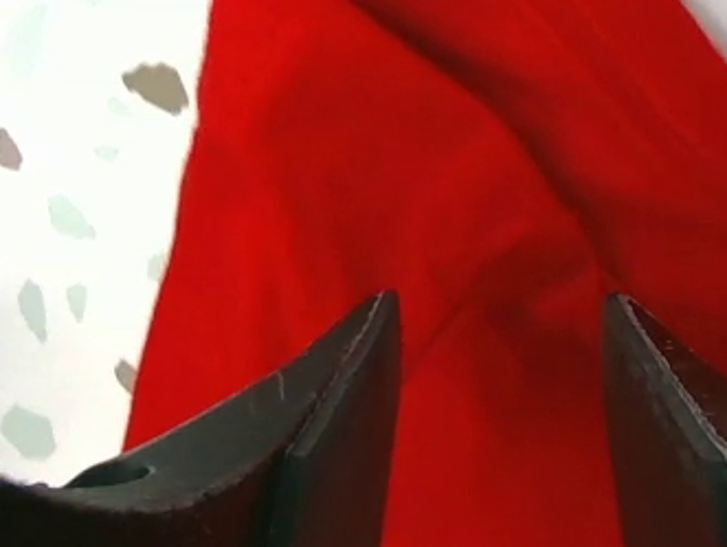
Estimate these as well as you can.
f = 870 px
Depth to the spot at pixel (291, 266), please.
Approximately 18.5 cm.
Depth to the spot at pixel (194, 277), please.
Approximately 19.9 cm.
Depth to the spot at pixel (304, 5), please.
Approximately 17.0 cm.
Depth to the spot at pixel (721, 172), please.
Approximately 13.8 cm.
